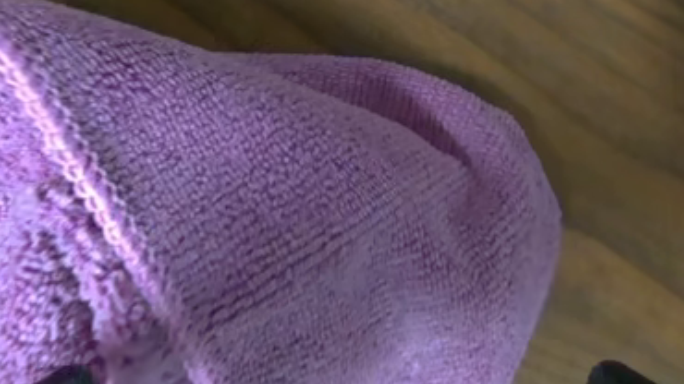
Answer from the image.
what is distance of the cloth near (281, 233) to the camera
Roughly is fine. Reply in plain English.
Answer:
In camera coordinates, the cloth near (281, 233) has a depth of 10 cm.
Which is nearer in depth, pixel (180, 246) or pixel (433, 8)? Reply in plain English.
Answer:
Measured from the camera, the closer of pixel (180, 246) and pixel (433, 8) is pixel (180, 246).
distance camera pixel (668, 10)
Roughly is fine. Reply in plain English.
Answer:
In this image, the depth of pixel (668, 10) is roughly 16 cm.
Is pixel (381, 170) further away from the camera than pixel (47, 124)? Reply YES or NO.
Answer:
YES.
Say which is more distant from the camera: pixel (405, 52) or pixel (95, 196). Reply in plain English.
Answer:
Out of pixel (405, 52) and pixel (95, 196), the one further from the camera is pixel (405, 52).
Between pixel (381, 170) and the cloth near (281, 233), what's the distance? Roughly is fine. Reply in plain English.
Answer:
A string stretched from pixel (381, 170) to the cloth near (281, 233) would measure 3 cm.
